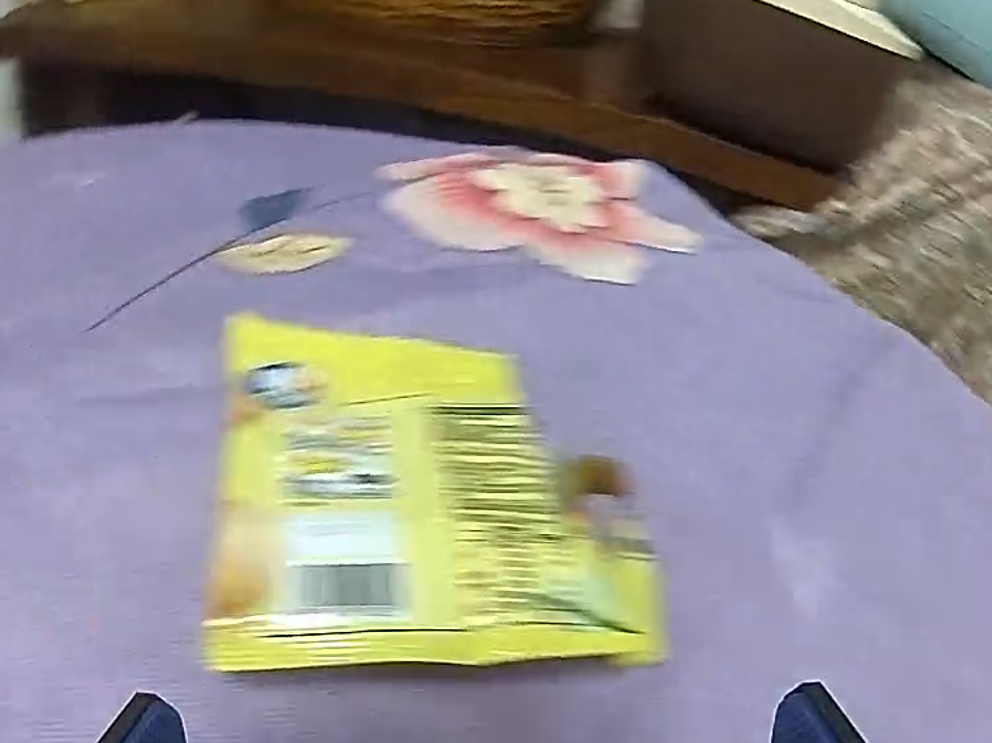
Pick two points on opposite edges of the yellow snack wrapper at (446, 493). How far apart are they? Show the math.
Actual size: about 11.4 cm
Edges: (221, 493), (630, 493)
Size in the image = 630 - 221 = 409 px
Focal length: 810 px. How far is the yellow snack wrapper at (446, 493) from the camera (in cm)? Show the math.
Distance from the camera = focal length * actual size / size in the image = 810 * 11.4 / 409 = 22.6 cm
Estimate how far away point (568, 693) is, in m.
0.209
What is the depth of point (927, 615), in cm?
24.9
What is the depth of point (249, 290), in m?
0.281
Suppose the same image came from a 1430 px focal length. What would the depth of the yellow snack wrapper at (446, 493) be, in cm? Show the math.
Distance from the camera = focal length * actual size / size in the image = 1430 * 11.4 / 409 = 39.9 cm
